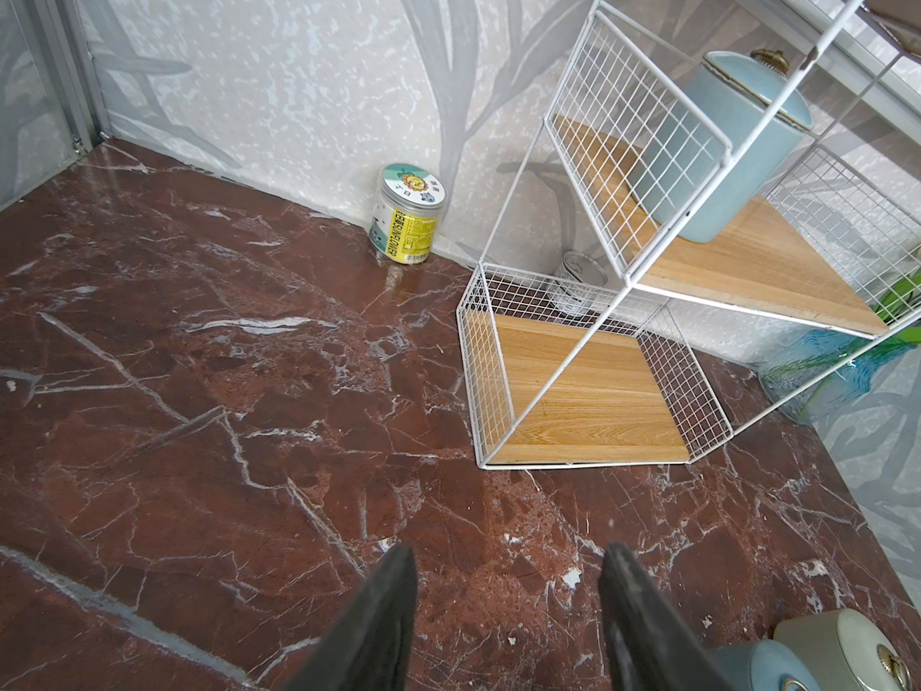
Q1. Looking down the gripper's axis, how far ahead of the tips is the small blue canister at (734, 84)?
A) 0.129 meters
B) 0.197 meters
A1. B

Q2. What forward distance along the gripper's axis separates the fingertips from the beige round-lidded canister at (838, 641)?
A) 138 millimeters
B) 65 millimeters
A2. A

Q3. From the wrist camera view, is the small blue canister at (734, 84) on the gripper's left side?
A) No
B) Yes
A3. A

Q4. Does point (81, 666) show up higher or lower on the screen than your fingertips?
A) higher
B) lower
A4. B

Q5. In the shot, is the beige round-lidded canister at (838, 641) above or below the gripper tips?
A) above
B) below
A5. B

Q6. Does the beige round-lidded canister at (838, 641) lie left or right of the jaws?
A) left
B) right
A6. B

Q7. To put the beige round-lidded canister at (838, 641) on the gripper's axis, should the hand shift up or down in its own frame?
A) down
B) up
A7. A

